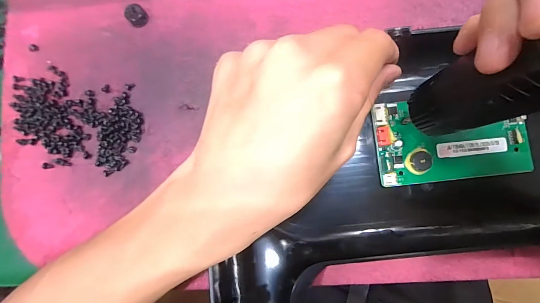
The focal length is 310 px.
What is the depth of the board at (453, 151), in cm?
21.7
